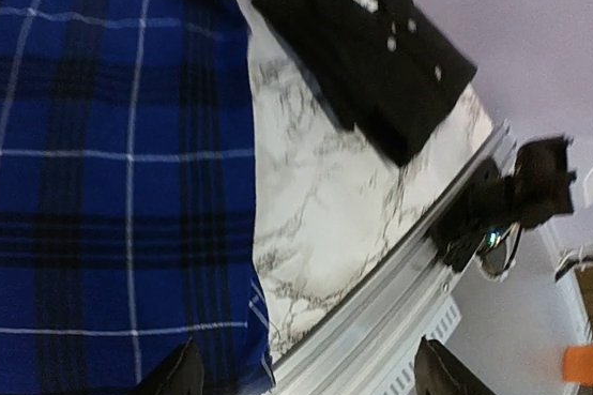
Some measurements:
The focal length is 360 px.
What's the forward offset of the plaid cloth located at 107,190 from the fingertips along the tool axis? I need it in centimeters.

14.0cm in the pointing direction.

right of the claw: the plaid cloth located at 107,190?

no

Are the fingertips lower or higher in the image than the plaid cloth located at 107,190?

The fingertips are lower in the image.

